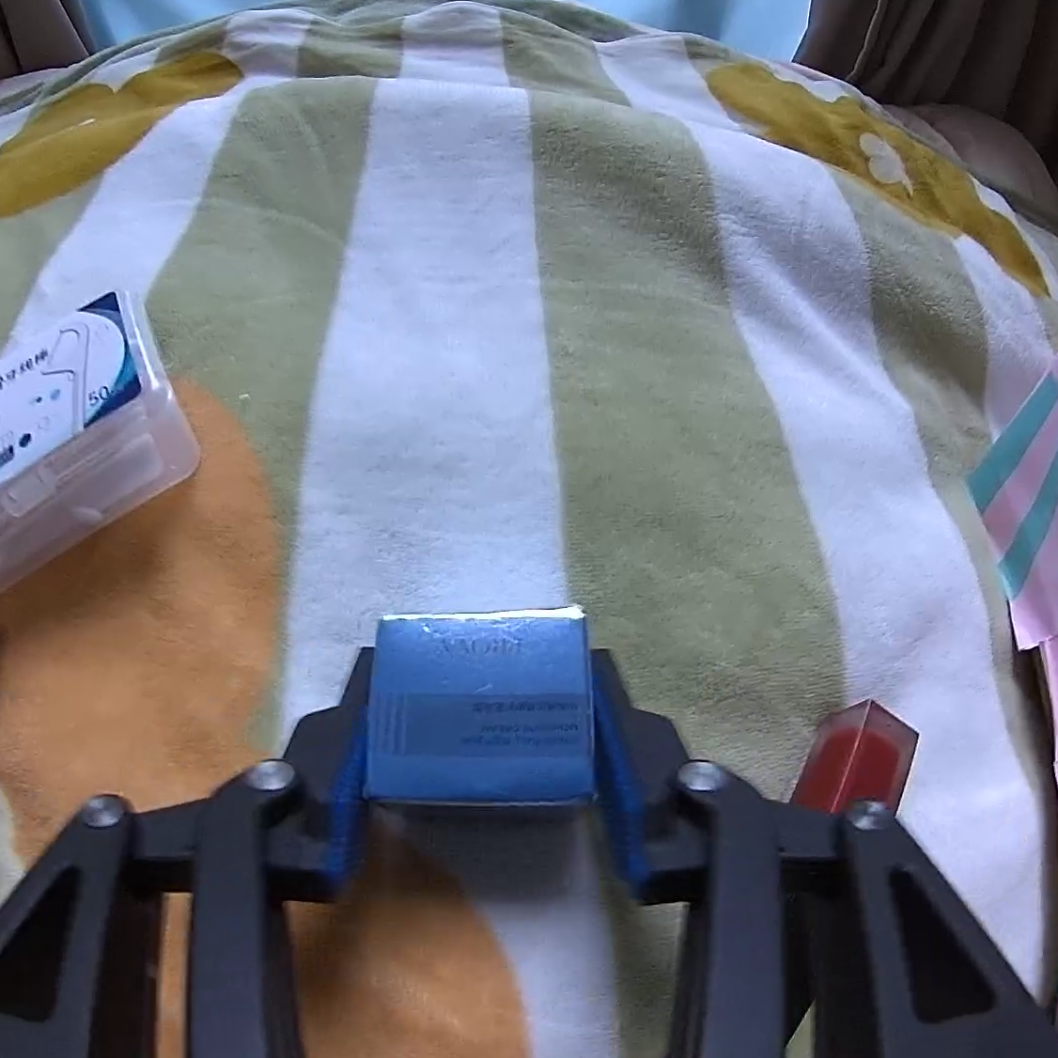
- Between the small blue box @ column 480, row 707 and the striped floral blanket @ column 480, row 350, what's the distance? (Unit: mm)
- 106 mm.
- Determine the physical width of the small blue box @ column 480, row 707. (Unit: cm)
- 3.7 cm.
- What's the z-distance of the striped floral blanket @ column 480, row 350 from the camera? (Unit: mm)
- 161 mm.
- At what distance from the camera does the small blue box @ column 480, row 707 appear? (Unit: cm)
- 9.1 cm.
